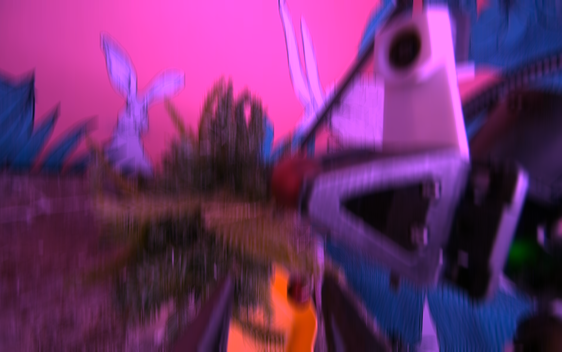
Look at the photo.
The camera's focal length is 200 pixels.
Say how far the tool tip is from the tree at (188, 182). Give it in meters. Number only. 0.134
